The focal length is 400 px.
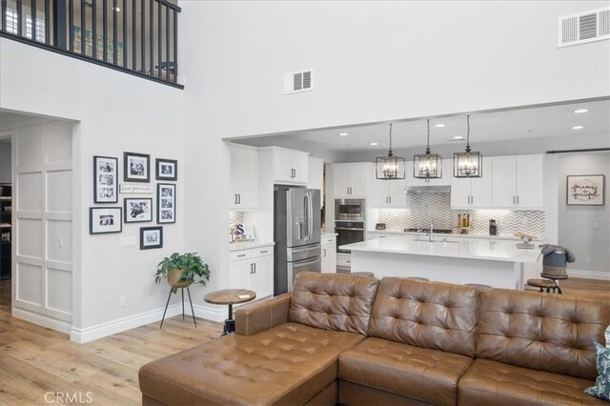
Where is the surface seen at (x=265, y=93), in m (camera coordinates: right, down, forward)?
(-0.47, -1.30, 4.73)

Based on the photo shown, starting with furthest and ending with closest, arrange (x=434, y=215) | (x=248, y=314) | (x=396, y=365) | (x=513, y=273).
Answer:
1. (x=434, y=215)
2. (x=513, y=273)
3. (x=248, y=314)
4. (x=396, y=365)

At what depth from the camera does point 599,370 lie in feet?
7.26

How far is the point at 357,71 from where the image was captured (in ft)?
13.4

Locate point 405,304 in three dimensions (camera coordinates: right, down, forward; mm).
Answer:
(801, 808, 3158)

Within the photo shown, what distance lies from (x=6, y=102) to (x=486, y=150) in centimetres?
780

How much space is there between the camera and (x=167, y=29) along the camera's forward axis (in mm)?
5309

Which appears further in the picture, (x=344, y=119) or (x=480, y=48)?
(x=344, y=119)

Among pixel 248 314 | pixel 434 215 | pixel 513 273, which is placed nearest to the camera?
pixel 248 314

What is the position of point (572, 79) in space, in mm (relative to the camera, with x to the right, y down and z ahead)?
(2113, -976, 3135)

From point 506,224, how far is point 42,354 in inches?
308

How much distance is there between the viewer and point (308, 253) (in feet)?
22.1

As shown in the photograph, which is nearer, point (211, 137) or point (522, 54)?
point (522, 54)

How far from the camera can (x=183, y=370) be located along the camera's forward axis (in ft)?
8.09

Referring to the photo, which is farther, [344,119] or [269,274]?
[269,274]

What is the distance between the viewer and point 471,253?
4.66 meters

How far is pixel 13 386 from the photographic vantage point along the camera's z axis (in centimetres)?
327

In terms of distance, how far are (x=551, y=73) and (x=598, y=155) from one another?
5.94 metres

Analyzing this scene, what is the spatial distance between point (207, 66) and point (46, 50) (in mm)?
1833

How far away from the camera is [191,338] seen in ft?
14.5

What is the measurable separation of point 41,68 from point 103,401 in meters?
3.17

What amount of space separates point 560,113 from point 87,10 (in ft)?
25.0

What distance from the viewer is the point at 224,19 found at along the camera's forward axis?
511 cm
